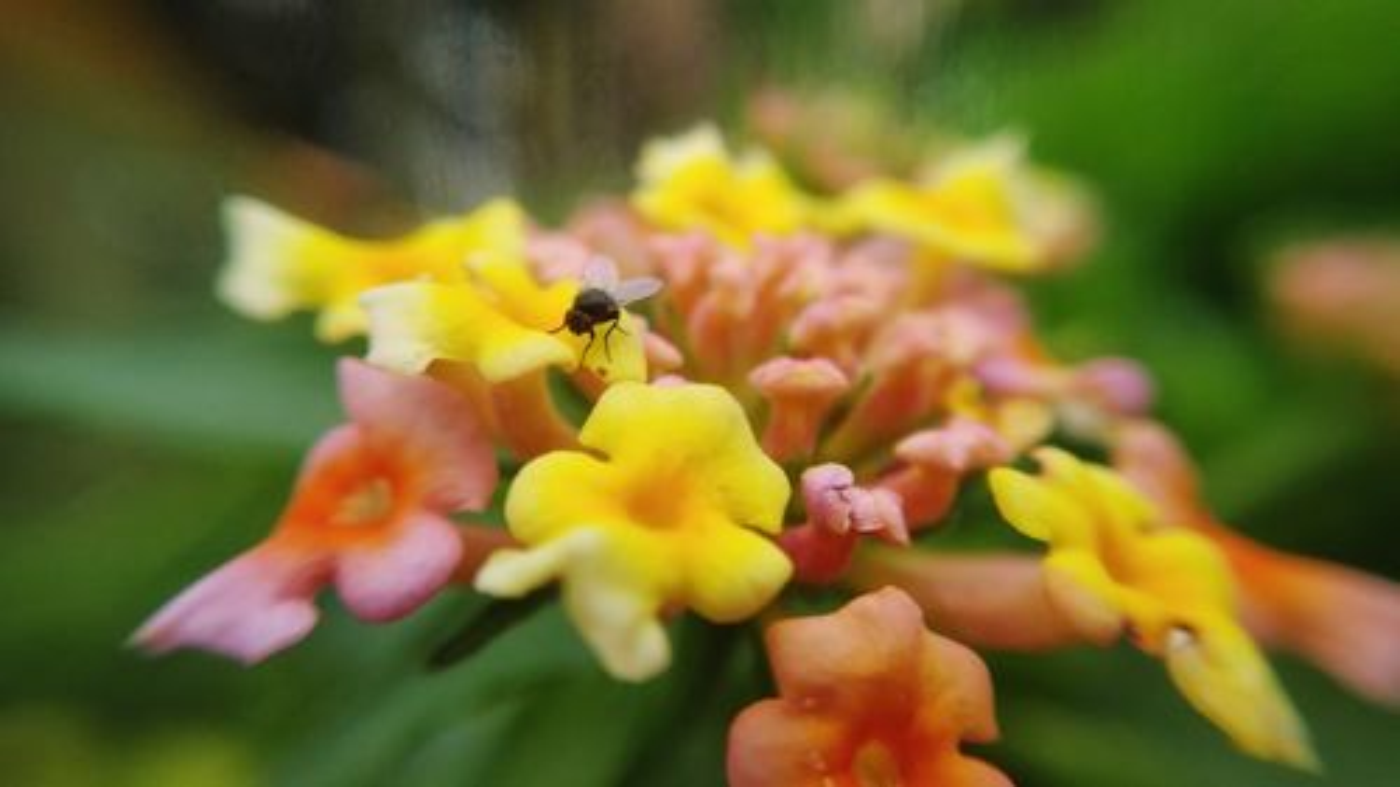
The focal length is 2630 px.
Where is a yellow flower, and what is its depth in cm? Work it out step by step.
Position in the image: (1152, 595)
Edge pixels: (1006, 469), (1314, 765)
Size in the image = √((1314 - 1006)² + (765 - 469)²) = 427 px
True size ≈ 1.0 cm
Distance from the camera = focal length · true size / size in the image = 2630 · 1.0 / 427 = 6.2 cm
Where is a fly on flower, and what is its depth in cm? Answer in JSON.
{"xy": [603, 303], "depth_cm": 6.1}
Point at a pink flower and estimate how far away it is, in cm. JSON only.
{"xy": [348, 525], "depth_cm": 6.3}
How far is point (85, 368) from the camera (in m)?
0.086
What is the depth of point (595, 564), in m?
0.055
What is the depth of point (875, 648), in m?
0.057
